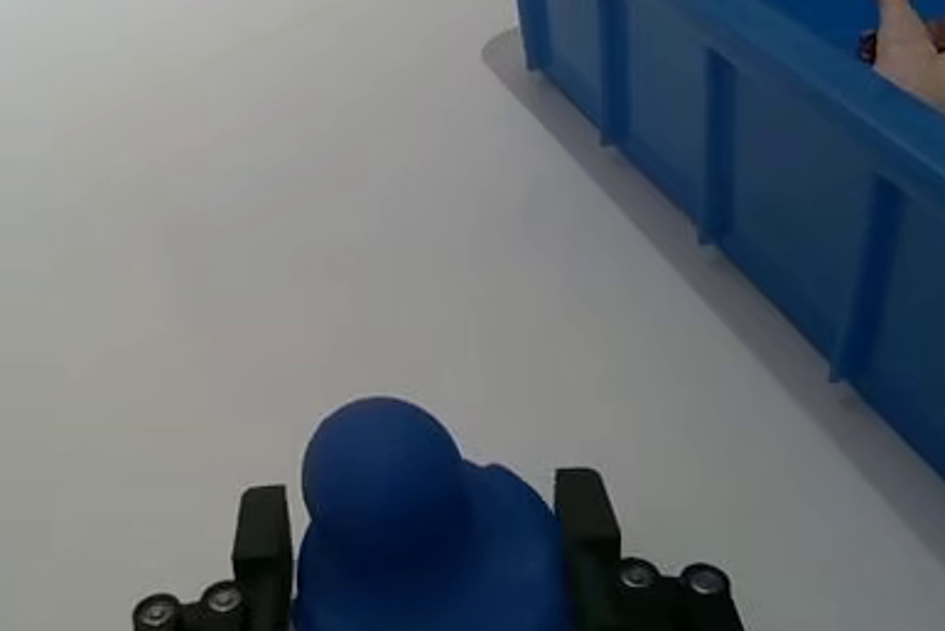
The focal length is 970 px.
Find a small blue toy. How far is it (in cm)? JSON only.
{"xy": [416, 541], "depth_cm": 14.7}
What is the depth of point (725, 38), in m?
0.17
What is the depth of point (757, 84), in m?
0.17
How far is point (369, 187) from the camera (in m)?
0.26
